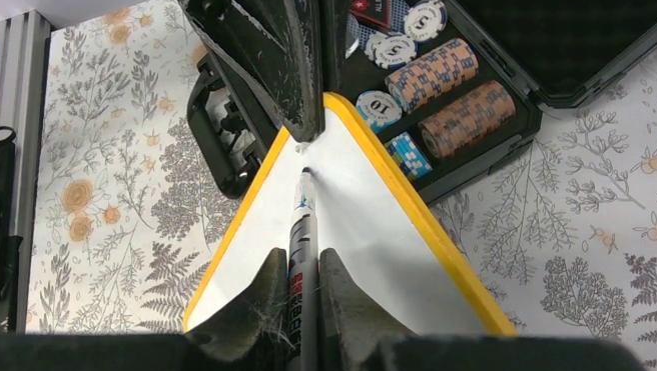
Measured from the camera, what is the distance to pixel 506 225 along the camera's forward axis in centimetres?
37.5

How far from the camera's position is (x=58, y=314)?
42.0 centimetres

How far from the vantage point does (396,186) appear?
0.155 m

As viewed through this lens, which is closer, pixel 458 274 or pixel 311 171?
pixel 458 274

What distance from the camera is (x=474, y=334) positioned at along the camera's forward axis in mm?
143

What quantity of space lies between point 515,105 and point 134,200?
37.8cm

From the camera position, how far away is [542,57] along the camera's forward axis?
0.358 metres

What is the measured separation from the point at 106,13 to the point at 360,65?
436 millimetres

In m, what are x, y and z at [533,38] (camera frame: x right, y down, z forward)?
(0.166, -0.119, 0.363)

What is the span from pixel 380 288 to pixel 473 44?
0.952 feet

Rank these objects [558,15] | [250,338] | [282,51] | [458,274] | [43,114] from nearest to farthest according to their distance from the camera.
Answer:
1. [250,338]
2. [458,274]
3. [282,51]
4. [558,15]
5. [43,114]

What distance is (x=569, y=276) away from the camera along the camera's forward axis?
0.351m

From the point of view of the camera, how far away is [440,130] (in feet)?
1.123

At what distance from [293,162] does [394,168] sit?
0.058 metres

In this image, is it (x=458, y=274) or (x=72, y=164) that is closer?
(x=458, y=274)

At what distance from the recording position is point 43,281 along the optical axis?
0.438 m

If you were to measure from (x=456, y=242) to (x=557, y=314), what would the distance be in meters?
0.094

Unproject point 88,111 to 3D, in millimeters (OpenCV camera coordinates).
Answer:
(-291, -90, 512)

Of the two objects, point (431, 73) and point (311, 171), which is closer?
point (311, 171)

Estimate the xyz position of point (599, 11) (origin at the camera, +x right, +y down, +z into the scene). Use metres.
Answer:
(0.199, -0.128, 0.332)

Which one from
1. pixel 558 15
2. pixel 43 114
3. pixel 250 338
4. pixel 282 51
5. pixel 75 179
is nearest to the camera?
pixel 250 338

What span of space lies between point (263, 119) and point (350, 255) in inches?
9.71

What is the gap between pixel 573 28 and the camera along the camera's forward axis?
1.128 feet
